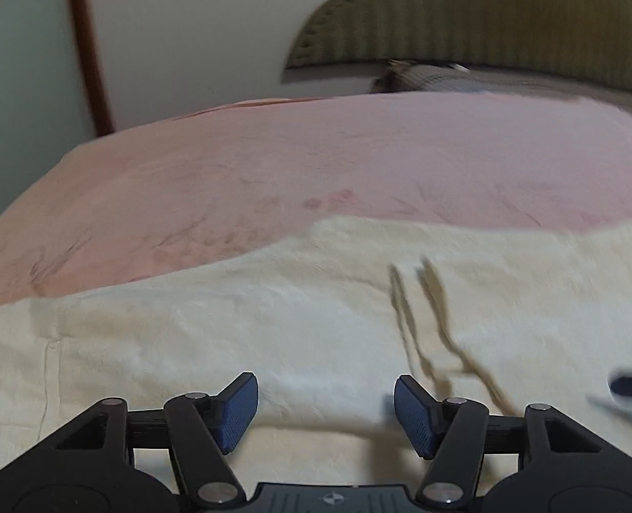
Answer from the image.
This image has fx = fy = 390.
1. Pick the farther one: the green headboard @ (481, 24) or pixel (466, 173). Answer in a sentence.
Ranking the green headboard @ (481, 24) and pixel (466, 173) by depth, the farther comes out as the green headboard @ (481, 24).
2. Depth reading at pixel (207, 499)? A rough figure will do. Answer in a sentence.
The photo places pixel (207, 499) at a depth of 56 mm.
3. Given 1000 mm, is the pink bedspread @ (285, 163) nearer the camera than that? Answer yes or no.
yes
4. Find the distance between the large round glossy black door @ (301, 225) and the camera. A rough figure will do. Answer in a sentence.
This photo doesn't show any large round glossy black door.
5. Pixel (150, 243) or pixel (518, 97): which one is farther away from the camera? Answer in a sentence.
Ranking pixel (150, 243) and pixel (518, 97) by depth, the farther comes out as pixel (518, 97).
